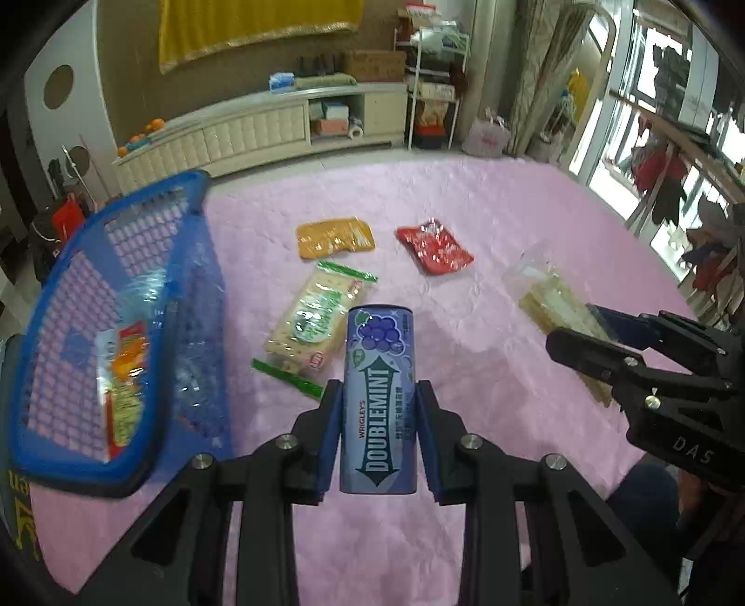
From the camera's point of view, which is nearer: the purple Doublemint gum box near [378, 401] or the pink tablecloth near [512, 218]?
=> The purple Doublemint gum box
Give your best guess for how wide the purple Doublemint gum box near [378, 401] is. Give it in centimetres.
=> About 2.7 cm
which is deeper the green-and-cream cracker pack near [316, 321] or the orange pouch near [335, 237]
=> The orange pouch
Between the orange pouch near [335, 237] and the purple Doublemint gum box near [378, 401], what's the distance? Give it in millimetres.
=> About 255 mm
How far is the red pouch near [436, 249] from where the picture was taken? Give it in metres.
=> About 0.313 m
